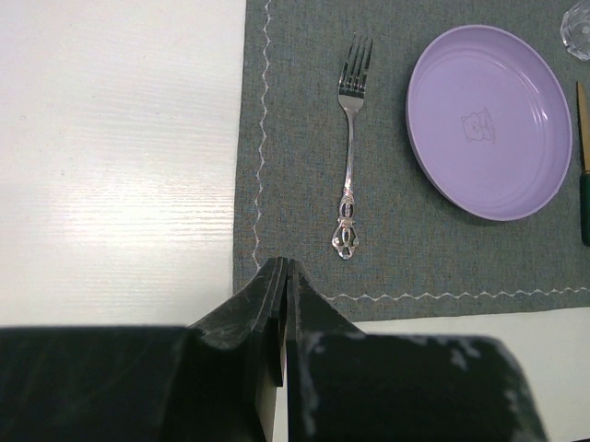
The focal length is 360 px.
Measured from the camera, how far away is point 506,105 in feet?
1.266

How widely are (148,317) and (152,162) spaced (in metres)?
0.122

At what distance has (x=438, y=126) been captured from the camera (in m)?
0.360

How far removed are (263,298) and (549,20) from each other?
516 mm

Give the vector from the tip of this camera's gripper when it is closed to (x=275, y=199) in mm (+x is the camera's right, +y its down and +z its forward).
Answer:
(-16, -38, 163)

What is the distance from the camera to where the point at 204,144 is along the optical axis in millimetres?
301

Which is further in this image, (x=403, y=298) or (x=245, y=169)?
(x=403, y=298)

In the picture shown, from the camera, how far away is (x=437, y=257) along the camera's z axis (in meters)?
0.351

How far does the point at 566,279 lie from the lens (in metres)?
0.395

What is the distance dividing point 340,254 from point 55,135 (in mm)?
246

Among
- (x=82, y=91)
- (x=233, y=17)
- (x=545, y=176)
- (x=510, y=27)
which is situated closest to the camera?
(x=82, y=91)

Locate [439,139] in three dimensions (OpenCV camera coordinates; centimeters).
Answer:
(14.0, -8.5, 35.8)

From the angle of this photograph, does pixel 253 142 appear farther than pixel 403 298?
No

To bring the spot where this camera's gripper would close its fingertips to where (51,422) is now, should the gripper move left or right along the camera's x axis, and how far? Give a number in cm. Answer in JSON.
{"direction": "left", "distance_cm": 1.6}

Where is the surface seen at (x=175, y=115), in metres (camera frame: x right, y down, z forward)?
(-0.102, -0.090, 0.297)

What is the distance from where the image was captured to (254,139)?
1.025 feet

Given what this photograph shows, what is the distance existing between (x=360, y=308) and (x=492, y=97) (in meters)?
0.267

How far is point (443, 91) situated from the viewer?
0.366 metres

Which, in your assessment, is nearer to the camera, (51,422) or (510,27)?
(51,422)

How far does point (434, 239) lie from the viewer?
0.352 meters

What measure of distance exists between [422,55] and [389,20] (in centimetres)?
5.8

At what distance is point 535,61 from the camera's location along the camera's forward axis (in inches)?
14.90

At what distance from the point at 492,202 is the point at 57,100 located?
399 millimetres

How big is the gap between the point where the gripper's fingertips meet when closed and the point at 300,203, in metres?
0.173

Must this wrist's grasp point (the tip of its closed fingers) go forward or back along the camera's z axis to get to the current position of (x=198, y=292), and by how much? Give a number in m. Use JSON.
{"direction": "forward", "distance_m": 0.138}

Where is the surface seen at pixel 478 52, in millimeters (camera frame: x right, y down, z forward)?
(190, -182, 377)

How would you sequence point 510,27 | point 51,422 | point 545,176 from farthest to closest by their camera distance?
point 510,27, point 545,176, point 51,422
